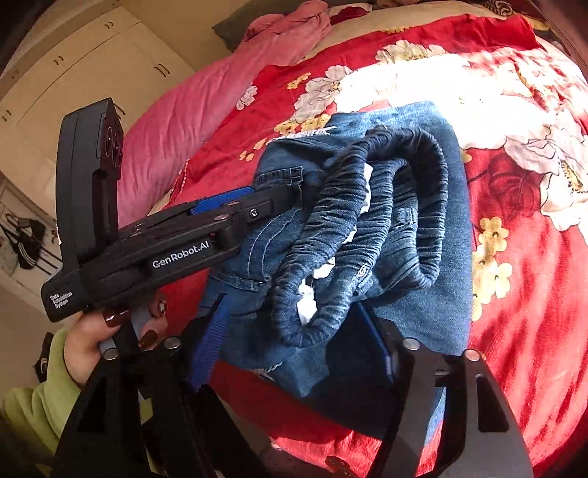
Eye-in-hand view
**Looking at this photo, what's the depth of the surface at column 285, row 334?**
9 centimetres.

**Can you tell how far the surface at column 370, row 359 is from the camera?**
8 centimetres.

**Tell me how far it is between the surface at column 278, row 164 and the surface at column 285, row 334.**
13 centimetres.

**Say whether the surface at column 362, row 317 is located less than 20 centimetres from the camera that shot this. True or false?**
True.

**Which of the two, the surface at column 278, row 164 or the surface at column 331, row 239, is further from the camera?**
The surface at column 278, row 164.

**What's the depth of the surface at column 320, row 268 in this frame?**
9 centimetres.

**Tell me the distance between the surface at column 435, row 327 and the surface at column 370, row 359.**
4 centimetres.

